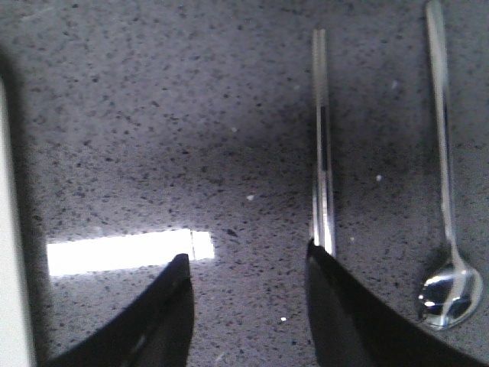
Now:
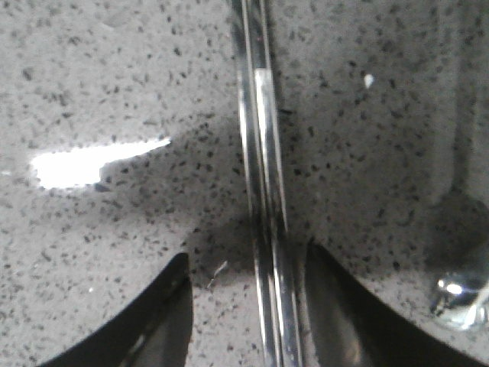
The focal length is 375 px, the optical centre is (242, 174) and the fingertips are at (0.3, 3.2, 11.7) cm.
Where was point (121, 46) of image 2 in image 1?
[254, 157]
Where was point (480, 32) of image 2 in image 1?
[434, 156]
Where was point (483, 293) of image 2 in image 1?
[447, 303]
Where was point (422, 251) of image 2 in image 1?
[411, 276]
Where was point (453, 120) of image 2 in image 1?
[423, 200]
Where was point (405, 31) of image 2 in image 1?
[396, 154]
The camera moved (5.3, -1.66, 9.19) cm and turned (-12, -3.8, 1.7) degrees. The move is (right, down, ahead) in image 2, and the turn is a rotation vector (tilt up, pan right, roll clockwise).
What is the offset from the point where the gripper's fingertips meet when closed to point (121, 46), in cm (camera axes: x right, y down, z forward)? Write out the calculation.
Match in image 1: (254, 157)
Lens distortion: small
Without the rotation = (254, 157) rotated by (12, 3.8, -1.7) degrees = (278, 75)
Disparity in x = 278 - 121 = 157 px
Pixels from centre = 278 - 242 = 36 px
Depth = (focal length * move right - pixels from centre * move ahead) / disparity = (375 * 5.3 - 36 * 9.19) / 157 = (1987.5 - 330.84) / 157 = 1656.66 / 157 = 10.6 cm
Right of the camera = (x - centre x) * depth / focal length = (121 - 242) * 10.6 / 375 = -3.4 cm
Down from the camera = (y - centre y) * depth / focal length = (46 - 174) * 10.6 / 375 = -3.6 cm
From the fingertips = (right, down, depth) - fingertips = (-3.4, -3.6, 10.6) - (0.3, 3.2, 11.7) = (-3.7, -6.8, -1.1) cm
If I closed now, would that point be between the fingertips? no
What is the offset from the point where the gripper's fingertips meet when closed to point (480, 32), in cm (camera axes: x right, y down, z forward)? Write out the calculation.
Match in image 1: (434, 156)
Lens distortion: small
Without the rotation = (434, 156) rotated by (12, 3.8, -1.7) degrees = (472, 66)
Disparity in y = 66 - 32 = 34 px
Pixels from centre = 66 - 174 = -108 px
Depth = (focal length * move down - pixels from centre * move ahead) / disparity = (375 * (-1.66) - (-108) * 9.19) / 34 = (-622.5 - (-992.52)) / 34 = 370.02 / 34 = 10.9 cm
Right of the camera = (x - centre x) * depth / focal length = (480 - 242) * 10.9 / 375 = 6.9 cm
Down from the camera = (y - centre y) * depth / focal length = (32 - 174) * 10.9 / 375 = -4.1 cm
From the fingertips = (right, down, depth) - fingertips = (6.9, -4.1, 10.9) - (0.3, 3.2, 11.7) = (6.6, -7.3, -0.8) cm
If I closed now, would that point be between the fingertips? no
